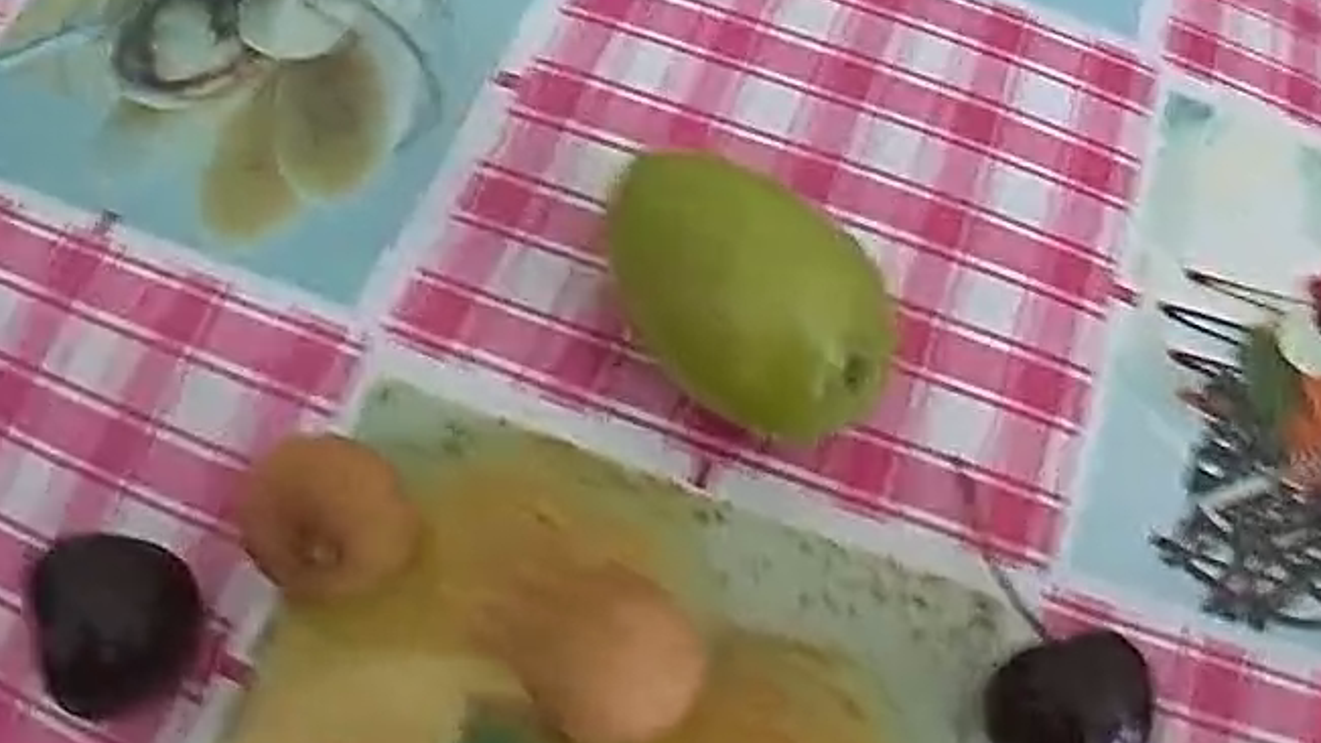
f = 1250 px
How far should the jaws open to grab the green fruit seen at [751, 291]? 3.5 cm
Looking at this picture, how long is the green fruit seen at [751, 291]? 5.4 cm
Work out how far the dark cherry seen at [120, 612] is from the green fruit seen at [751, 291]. 10.8 cm
